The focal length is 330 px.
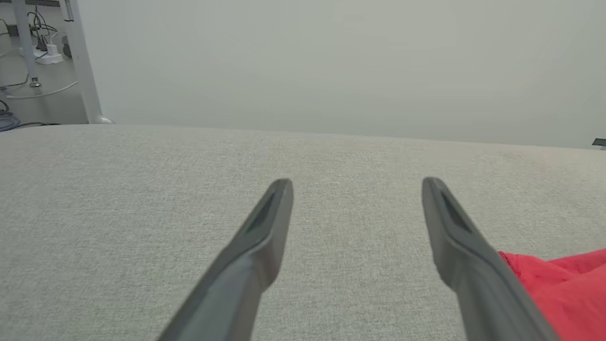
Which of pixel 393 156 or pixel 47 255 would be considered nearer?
pixel 47 255

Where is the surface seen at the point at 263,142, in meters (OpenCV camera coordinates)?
(-0.048, -0.035, 0.413)

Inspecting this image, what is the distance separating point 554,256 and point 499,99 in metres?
0.51

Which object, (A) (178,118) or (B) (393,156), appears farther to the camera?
(A) (178,118)

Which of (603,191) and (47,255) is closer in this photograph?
(47,255)

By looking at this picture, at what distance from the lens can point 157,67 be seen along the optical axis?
63.4 centimetres

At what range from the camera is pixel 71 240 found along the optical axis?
26.0cm

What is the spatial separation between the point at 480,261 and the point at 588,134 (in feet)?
3.11

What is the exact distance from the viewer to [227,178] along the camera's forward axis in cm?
33.3

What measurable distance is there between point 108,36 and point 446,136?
699 millimetres

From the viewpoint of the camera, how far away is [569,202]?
13.52 inches

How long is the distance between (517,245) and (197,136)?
0.37 m

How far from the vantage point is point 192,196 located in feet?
1.01

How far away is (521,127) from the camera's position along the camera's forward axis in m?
0.72

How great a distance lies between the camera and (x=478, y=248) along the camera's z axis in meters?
0.08

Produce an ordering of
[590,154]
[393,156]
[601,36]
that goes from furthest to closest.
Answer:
1. [601,36]
2. [590,154]
3. [393,156]

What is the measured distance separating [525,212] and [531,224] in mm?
20

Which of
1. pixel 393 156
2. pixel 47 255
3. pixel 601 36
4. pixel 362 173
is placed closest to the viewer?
pixel 47 255

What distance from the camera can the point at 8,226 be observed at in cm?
27.0

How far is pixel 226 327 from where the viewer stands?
64 millimetres

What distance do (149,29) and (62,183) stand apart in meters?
0.38

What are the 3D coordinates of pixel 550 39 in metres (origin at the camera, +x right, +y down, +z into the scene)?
(0.502, -0.268, 0.599)

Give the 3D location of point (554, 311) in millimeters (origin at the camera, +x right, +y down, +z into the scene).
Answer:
(184, 104, 217)
